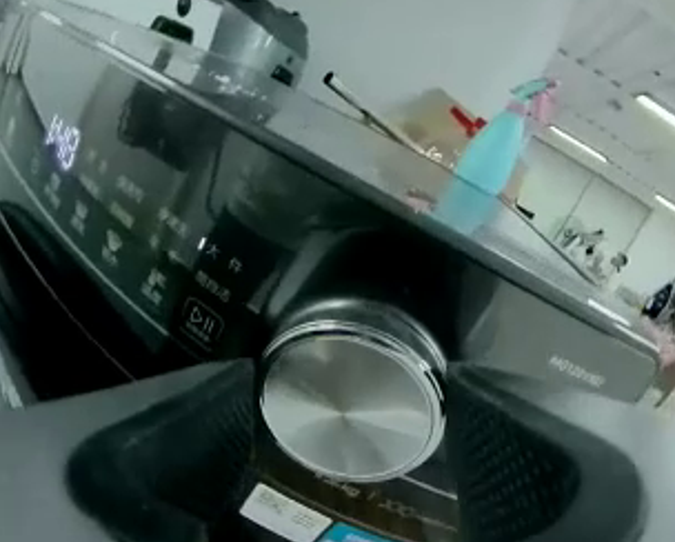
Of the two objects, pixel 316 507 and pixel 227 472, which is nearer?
pixel 227 472

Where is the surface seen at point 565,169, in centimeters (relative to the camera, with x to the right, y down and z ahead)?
(455.6, -186.8, 566.0)

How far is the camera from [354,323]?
9.4 centimetres

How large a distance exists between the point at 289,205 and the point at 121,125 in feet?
0.275

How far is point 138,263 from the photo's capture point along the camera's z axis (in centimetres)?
12.9

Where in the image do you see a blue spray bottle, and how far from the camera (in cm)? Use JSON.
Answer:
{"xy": [489, 161], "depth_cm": 44.8}

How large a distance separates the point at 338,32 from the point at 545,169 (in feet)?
19.918

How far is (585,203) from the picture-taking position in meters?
5.774

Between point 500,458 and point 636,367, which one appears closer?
point 500,458

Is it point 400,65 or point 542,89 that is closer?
point 542,89

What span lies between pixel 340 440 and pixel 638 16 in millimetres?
3316

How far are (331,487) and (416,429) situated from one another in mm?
70

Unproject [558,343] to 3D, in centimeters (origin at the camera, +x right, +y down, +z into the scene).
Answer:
(7.4, 2.7, 10.3)

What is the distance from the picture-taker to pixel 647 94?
2.087m

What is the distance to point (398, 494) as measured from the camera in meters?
0.133

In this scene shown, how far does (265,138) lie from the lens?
113mm

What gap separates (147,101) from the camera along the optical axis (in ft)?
0.377

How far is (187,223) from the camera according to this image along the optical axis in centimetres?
11.7
